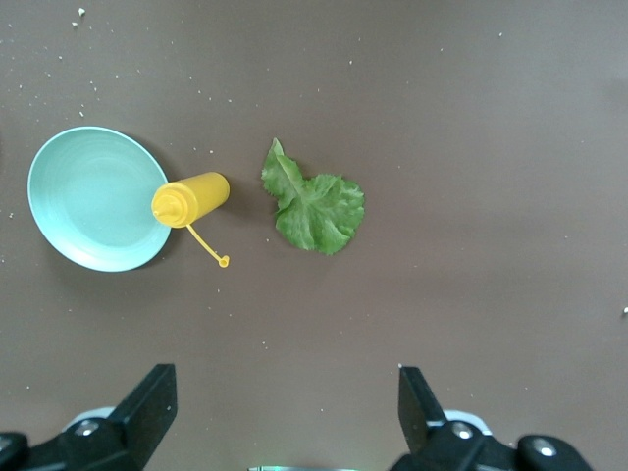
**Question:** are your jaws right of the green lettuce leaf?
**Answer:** No

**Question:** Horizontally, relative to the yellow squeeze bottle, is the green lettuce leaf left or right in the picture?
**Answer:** right

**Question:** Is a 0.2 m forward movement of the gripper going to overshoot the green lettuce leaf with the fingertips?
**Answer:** No

